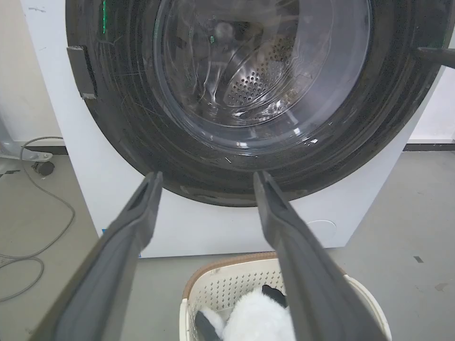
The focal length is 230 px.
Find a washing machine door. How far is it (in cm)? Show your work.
Pixel: (124, 118)
Edge pixels: (86, 103), (421, 103)
Size in pixels = 421 − 86 = 335 px
Real size ≈ 47.5 cm
Depth = focal length × real size / size in pixels = 230 × 47.5 / 335 = 32.6 cm
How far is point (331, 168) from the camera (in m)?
0.400
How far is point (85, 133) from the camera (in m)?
0.360
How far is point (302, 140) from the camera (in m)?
0.403
